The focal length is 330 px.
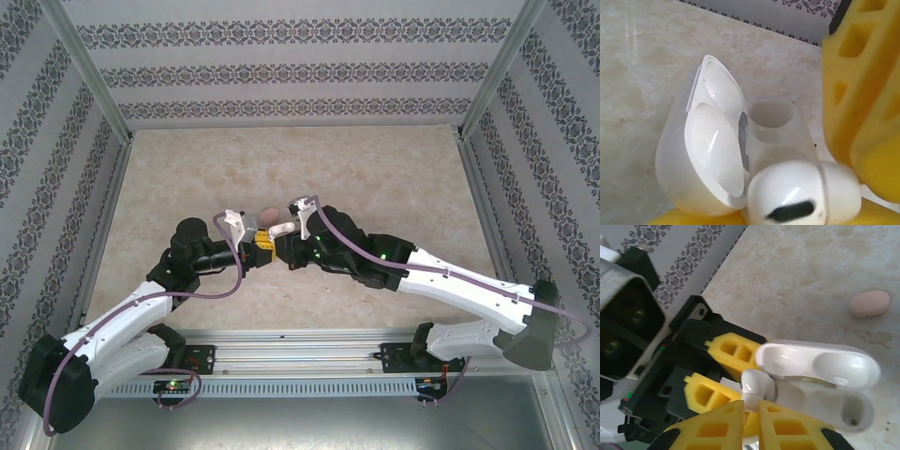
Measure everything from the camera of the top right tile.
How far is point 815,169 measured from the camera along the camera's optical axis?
6.5 cm

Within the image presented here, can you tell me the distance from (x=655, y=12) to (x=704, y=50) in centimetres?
17.3

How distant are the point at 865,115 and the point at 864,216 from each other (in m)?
0.02

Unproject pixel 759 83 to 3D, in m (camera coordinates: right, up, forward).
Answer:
(0.017, 0.049, 0.544)

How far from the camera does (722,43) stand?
627 mm

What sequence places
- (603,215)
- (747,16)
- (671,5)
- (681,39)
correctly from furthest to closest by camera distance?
(747,16)
(671,5)
(681,39)
(603,215)

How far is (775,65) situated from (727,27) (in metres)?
0.16

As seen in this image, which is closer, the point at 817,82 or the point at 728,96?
the point at 728,96

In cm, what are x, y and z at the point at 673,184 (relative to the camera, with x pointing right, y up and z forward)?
(-1.5, -1.4, 6.6)

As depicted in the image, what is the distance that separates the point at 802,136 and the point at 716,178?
0.117 feet

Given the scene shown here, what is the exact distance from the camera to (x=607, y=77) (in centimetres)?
49.9

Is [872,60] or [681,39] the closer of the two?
[872,60]

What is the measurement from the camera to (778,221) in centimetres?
6.4

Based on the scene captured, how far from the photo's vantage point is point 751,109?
0.367 feet

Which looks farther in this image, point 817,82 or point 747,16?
point 747,16

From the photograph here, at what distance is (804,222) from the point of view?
64mm

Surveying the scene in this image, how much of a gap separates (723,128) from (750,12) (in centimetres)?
73.6

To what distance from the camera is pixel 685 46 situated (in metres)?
0.60

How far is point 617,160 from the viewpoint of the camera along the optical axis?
0.39 m

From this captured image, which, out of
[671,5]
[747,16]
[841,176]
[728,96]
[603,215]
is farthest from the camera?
[747,16]

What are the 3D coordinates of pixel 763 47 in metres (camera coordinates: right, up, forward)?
(0.028, 0.128, 0.640)
